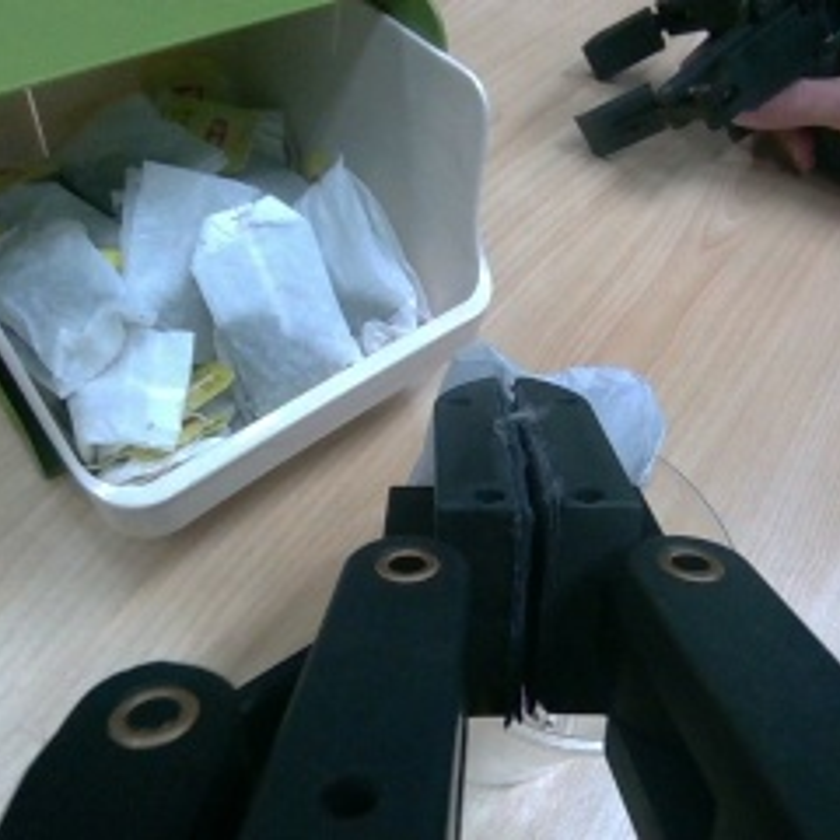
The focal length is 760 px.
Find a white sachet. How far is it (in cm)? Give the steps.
Pixel: (288, 344)
Endpoints: (216, 323), (327, 280)
Size in the image = sqrt((327 - 216)**2 + (323 - 280)**2) = 119 px
Actual size ~ 3.6 cm
Distance from the camera = focal length * actual size / size in the image = 760 * 3.6 / 119 = 23.0 cm
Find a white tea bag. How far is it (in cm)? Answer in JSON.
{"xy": [50, 285], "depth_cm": 20.8}
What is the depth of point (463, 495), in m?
0.084
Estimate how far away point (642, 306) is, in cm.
33.1
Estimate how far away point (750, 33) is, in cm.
32.7
